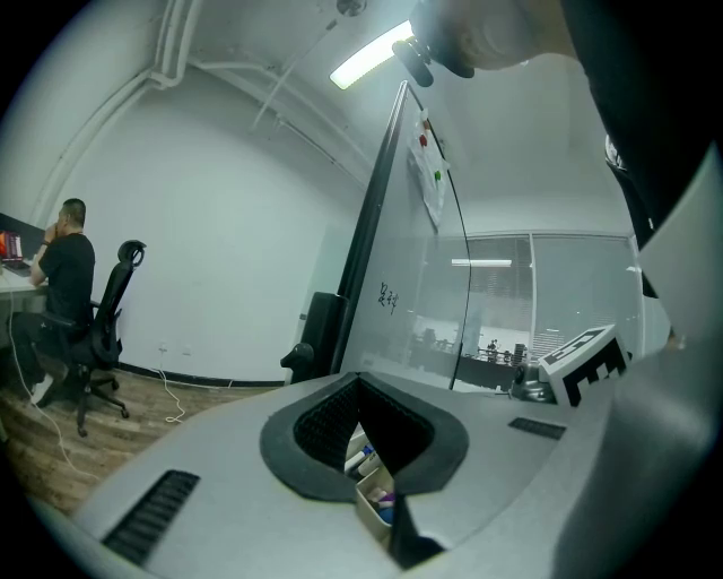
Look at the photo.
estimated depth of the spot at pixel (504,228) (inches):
59
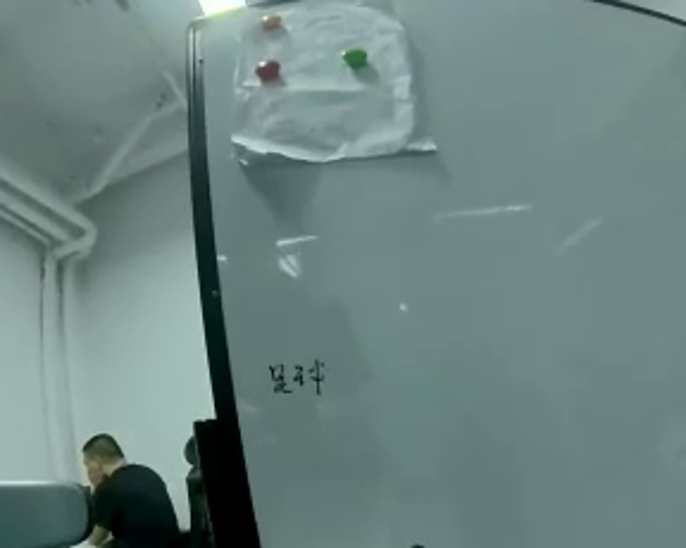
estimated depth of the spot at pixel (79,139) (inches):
97
